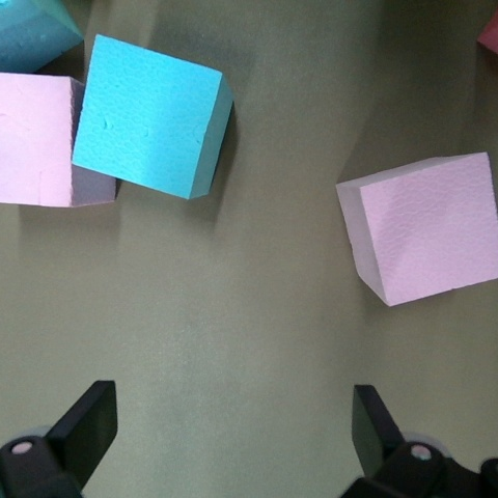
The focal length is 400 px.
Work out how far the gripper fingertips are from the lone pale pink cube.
~11.8 cm.

